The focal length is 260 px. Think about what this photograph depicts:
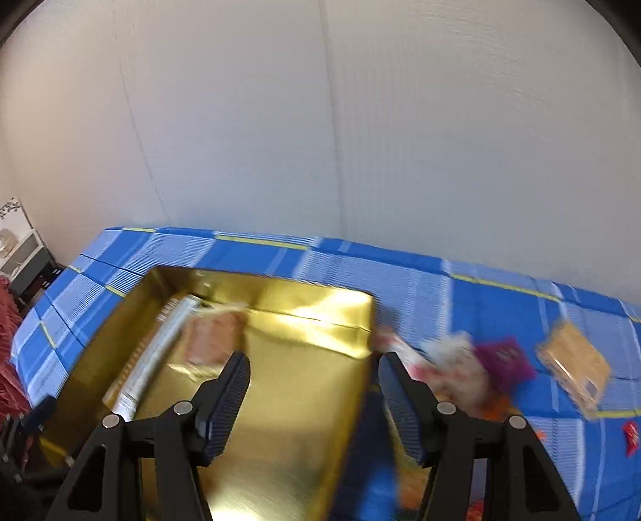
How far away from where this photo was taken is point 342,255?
0.337 m

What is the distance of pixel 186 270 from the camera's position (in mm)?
277

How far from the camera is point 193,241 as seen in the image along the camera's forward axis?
41.4 cm

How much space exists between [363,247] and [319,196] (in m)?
0.097

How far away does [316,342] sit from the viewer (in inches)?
9.54

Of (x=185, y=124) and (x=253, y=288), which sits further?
(x=185, y=124)

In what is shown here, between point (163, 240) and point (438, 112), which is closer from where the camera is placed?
point (438, 112)

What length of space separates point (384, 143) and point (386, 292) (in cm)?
18.0

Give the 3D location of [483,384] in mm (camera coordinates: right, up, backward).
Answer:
(139, -100, -170)

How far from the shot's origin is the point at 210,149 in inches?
14.51

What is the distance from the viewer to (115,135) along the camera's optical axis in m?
0.394

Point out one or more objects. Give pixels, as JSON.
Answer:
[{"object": "small red sweet", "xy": [632, 436]}]

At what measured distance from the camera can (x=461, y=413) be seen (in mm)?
69

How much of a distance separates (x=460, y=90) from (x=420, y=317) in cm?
25.8

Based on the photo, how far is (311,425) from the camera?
179 mm

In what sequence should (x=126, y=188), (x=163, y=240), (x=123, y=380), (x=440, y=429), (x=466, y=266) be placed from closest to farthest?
(x=440, y=429)
(x=123, y=380)
(x=466, y=266)
(x=163, y=240)
(x=126, y=188)

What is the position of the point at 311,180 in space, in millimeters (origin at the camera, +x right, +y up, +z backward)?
(-13, 113, -358)

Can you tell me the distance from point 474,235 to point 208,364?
35.8cm
